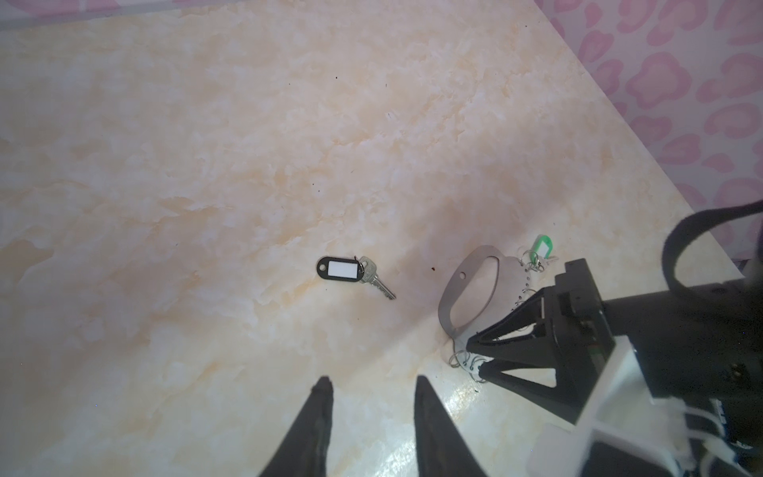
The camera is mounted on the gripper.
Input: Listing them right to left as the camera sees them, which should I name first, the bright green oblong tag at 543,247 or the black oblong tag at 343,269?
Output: the bright green oblong tag
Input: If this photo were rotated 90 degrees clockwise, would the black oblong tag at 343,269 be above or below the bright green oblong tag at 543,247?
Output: above
